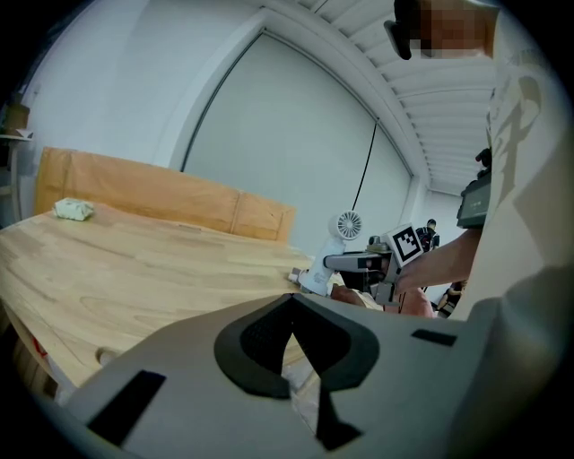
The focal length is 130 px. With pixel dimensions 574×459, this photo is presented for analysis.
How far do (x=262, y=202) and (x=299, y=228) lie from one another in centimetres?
58.1

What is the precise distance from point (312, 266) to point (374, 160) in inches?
79.59

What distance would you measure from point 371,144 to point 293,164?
49.77 inches

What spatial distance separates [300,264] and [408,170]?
10.414 ft

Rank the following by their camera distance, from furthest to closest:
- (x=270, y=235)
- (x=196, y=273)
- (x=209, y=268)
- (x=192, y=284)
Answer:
1. (x=270, y=235)
2. (x=209, y=268)
3. (x=196, y=273)
4. (x=192, y=284)

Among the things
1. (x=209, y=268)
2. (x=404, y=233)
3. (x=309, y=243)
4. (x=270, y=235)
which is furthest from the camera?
(x=309, y=243)

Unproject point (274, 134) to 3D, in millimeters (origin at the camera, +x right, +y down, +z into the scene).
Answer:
(-113, -774, 972)

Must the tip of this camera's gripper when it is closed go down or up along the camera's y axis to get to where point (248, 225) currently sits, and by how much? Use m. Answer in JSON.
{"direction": "up", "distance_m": 0.074}

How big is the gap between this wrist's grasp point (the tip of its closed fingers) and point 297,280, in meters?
0.380

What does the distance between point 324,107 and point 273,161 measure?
0.826 metres

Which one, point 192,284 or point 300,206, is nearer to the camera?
point 192,284

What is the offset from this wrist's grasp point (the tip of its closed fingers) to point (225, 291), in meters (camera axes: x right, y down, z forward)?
(-0.172, 0.111, 0.205)

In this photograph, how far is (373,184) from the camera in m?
1.689

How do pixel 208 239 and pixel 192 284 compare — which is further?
pixel 208 239

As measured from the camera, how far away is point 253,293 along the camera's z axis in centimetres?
35.0

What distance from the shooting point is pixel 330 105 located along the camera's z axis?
1.082 metres

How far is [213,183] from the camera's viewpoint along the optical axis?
679 millimetres

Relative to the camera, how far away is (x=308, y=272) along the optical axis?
0.851 ft

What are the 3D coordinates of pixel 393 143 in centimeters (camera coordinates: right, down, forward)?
(170.7, -139.0, 167.4)

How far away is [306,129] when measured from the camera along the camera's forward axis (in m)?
1.068

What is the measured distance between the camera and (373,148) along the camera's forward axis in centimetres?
151.5

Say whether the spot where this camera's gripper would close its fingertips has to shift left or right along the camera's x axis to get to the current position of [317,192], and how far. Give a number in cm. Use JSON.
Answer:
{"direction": "right", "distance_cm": 28.5}

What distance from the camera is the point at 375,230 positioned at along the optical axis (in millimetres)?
2034

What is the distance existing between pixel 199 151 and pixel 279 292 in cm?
103.6

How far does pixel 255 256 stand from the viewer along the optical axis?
1.937ft

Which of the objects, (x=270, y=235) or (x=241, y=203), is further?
(x=270, y=235)

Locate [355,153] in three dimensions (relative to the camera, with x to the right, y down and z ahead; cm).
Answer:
(79.4, -89.3, 139.8)
